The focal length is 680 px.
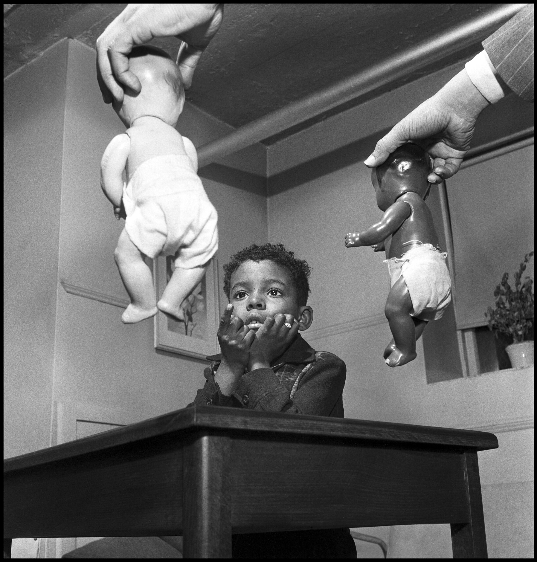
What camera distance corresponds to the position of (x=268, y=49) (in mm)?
2377

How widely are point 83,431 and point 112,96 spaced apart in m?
1.47

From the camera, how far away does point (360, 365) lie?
2457 millimetres

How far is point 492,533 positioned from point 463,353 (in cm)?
72

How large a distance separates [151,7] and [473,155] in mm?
1954

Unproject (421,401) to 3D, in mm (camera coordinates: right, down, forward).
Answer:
(505, 399, 2258)

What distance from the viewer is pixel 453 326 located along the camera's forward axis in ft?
7.80

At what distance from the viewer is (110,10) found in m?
2.18

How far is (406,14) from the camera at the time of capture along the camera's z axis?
2.25m

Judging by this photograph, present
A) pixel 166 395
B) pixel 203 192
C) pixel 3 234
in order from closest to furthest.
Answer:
pixel 203 192
pixel 3 234
pixel 166 395

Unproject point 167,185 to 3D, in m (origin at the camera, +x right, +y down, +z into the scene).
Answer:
(-0.10, -0.09, 0.66)

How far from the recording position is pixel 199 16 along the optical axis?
69 centimetres

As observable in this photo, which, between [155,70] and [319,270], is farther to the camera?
[319,270]

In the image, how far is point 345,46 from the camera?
239cm

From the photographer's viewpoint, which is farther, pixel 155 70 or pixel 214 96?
pixel 214 96

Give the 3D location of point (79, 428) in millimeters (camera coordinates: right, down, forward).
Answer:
(-547, 426, 1977)

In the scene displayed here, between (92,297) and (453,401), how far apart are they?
119cm

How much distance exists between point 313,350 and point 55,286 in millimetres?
1019

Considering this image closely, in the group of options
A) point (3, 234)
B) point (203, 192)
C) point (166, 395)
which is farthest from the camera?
point (166, 395)

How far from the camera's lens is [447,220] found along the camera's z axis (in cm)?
245

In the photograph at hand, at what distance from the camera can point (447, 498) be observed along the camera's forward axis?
0.77 metres

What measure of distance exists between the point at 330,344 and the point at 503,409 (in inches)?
28.3
